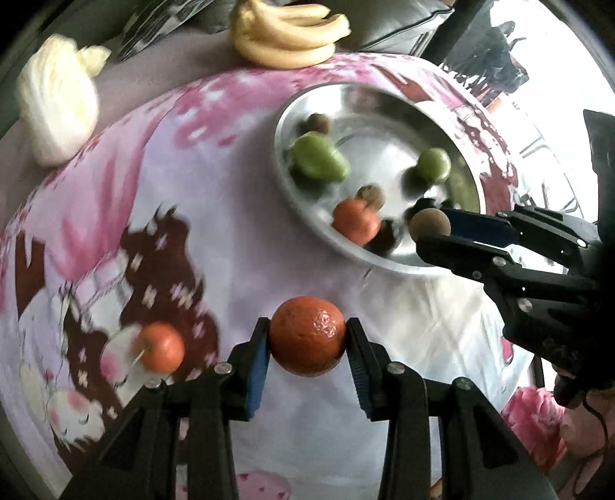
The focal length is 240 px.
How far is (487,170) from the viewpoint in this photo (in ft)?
0.88

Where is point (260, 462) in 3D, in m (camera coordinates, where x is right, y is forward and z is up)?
(-0.037, 0.137, -0.158)

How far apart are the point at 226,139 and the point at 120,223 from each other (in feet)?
0.42

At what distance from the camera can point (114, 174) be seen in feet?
0.55

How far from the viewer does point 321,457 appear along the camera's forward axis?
0.476 feet

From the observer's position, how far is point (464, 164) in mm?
222

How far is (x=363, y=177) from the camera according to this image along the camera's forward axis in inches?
8.48

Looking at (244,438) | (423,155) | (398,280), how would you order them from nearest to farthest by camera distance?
(244,438) → (398,280) → (423,155)

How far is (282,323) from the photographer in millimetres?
105

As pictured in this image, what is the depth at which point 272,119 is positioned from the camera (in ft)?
0.69

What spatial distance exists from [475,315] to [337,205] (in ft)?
0.61

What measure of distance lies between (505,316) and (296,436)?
0.17m

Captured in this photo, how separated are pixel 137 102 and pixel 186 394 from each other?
0.37m

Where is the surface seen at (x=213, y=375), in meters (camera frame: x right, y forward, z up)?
(-0.033, 0.073, -0.040)

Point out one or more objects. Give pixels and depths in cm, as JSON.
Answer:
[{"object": "small orange", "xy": [162, 347], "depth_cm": 13.0}, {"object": "bowl", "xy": [388, 265], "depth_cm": 15.8}, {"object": "pink printed cloth", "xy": [238, 215], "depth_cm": 18.0}]

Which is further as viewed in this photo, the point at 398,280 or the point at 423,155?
the point at 423,155

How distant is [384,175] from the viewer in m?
0.22
